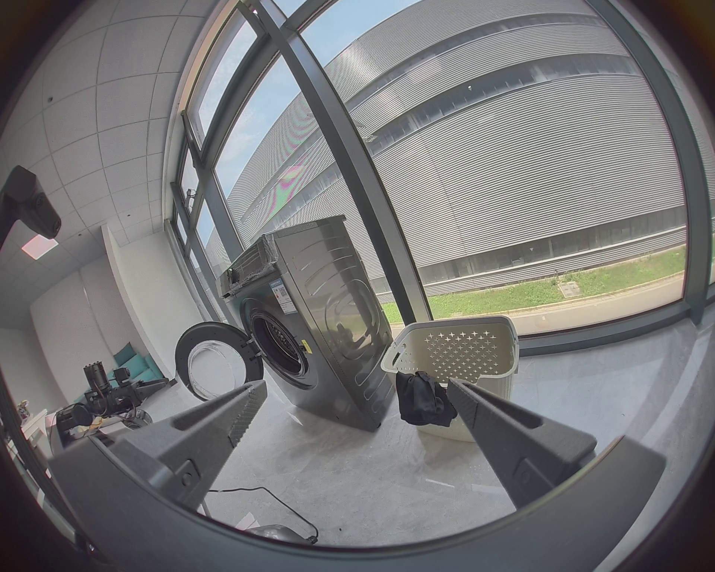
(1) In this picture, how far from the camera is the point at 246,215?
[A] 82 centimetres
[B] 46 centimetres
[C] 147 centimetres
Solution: [C]
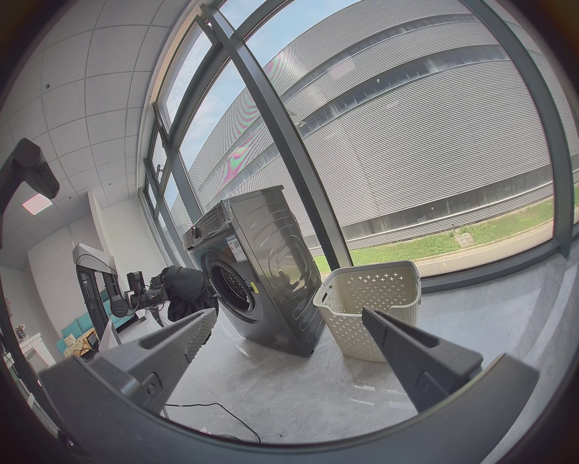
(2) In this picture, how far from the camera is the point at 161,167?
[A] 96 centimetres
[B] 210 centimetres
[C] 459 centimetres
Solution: [B]
